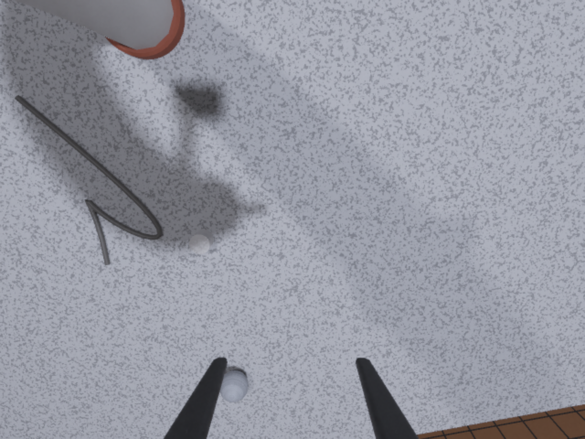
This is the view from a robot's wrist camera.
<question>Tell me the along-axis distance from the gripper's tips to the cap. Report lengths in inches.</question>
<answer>11.0 inches.</answer>
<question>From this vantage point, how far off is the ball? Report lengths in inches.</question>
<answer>18.1 inches.</answer>
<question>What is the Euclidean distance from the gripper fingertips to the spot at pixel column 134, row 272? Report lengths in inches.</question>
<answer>14.8 inches.</answer>
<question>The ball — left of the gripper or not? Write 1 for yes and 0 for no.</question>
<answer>1</answer>
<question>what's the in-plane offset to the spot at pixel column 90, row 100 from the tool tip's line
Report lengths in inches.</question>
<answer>Left: 9.2 inches and up: 5.0 inches.</answer>
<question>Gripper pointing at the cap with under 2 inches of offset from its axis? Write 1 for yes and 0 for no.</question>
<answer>0</answer>
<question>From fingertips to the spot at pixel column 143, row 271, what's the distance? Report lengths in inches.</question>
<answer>14.5 inches.</answer>
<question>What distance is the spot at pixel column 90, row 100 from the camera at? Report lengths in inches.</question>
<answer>15.6 inches.</answer>
